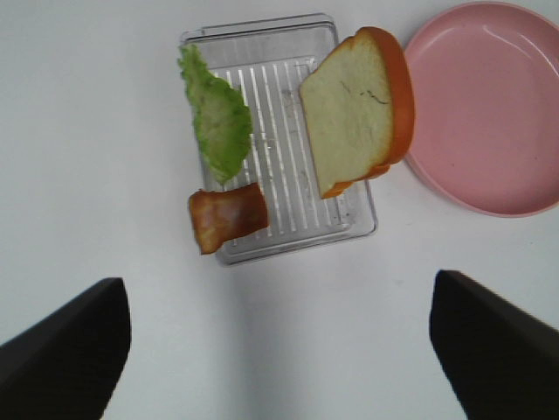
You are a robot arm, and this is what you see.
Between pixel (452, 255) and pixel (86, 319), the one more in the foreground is pixel (86, 319).
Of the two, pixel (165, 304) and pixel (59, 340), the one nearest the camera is pixel (59, 340).
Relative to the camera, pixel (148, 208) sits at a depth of 37.4 cm.
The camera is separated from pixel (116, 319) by 11.0 cm.
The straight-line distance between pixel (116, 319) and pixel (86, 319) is 1.6 cm.
